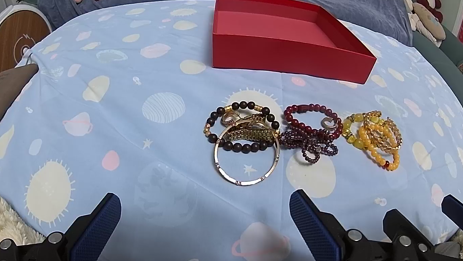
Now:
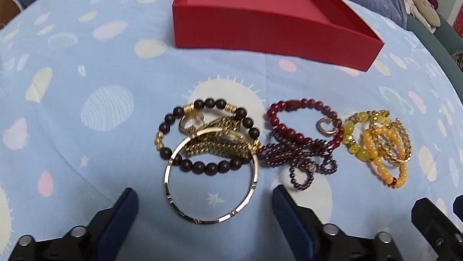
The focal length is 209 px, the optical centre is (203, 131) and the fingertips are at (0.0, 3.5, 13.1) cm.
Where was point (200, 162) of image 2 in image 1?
[238, 143]
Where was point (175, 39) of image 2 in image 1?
[213, 61]
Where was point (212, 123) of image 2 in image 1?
[246, 118]
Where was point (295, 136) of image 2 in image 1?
[304, 128]
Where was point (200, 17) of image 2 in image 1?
[232, 44]
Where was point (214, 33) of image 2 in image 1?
[243, 57]
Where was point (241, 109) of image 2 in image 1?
[265, 108]
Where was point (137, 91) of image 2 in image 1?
[186, 97]
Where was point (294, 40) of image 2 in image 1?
[304, 61]
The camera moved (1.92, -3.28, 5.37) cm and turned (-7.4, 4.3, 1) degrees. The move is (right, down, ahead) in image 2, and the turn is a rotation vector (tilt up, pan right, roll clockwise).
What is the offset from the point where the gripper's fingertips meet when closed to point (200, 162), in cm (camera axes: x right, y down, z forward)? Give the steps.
Same point in image 1: (238, 143)
Lens distortion: small
Corrected for the turn = (238, 143) rotated by (7.4, -4.3, -1) degrees = (222, 115)
Parallax in y = 115 - 162 = -47 px
Pixels from centre = 115 - 131 = -16 px
Depth = (focal length * move down - pixels from centre * move ahead) / parallax = (209 * (-3.28) - (-16) * 5.37) / (-47) = (-685.52 - (-85.92)) / (-47) = -599.6 / (-47) = 12.8 cm
Right of the camera = (x - centre x) * depth / focal length = (200 - 203) * 12.8 / 209 = -0.2 cm
Down from the camera = (y - centre y) * depth / focal length = (162 - 131) * 12.8 / 209 = 1.9 cm
From the fingertips = (right, down, depth) - fingertips = (-0.2, 1.9, 12.8) - (0.0, 3.5, 13.1) = (-0.2, -1.6, -0.3) cm
Would closing now pinch that exact spot? maybe
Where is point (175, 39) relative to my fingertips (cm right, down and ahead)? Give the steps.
Same point in image 1: (213, 61)
Lens distortion: too large to triangulate
Depth ≈ 18.6 cm
Right of the camera ≈ -2.7 cm
Down from the camera ≈ -8.9 cm
From the fingertips = (right, down, depth) - fingertips = (-2.7, -8.9, 18.6) - (0.0, 3.5, 13.1) = (-2.7, -12.4, 5.5) cm
Would closing now pinch that exact spot? no
